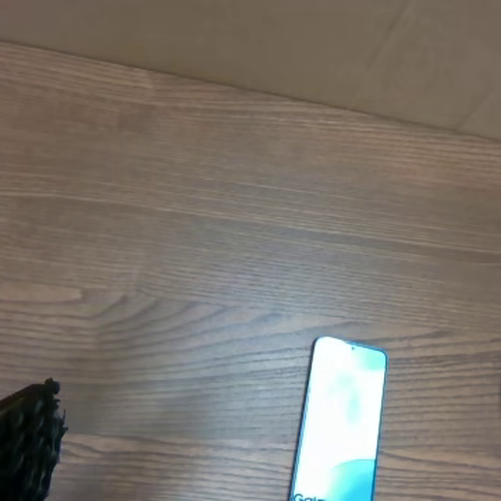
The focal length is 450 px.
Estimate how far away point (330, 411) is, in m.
0.420
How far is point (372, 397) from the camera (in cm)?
43.3
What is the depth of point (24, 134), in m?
0.448
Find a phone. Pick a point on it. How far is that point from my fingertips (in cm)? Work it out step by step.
Where the fingertips would meet: pixel (275, 411), depth ≈ 9.5 cm
Phone: pixel (336, 466), depth ≈ 40.7 cm
Forward = object depth - fingertip depth = 40.7 - 9.5 = 31.2 cm
Right of the fingertips ≈ 5.2 cm
Down from the fingertips ≈ 16.1 cm
Distance = √(forward² + right² + down²) = √(31.2² + 5.2² + 16.1²) = 35.5 cm
